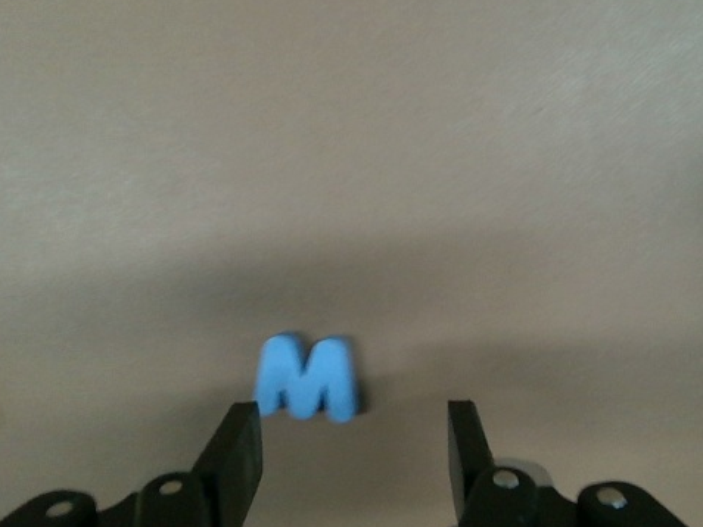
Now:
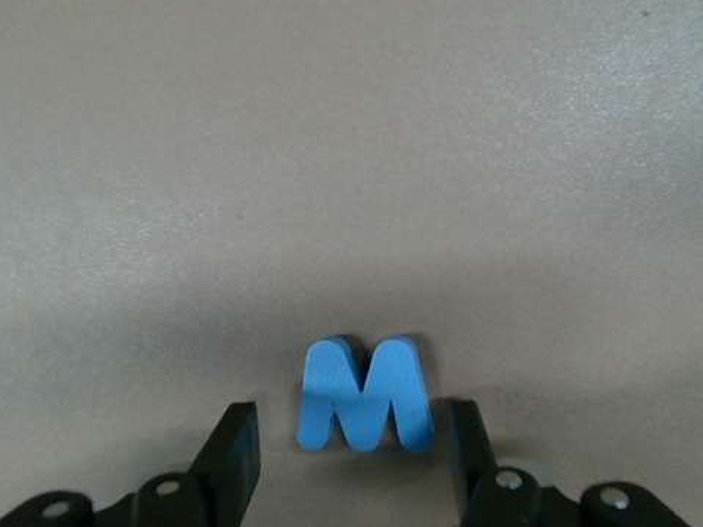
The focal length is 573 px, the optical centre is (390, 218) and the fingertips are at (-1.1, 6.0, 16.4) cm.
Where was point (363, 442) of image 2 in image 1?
[301, 412]
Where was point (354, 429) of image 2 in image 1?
[296, 402]
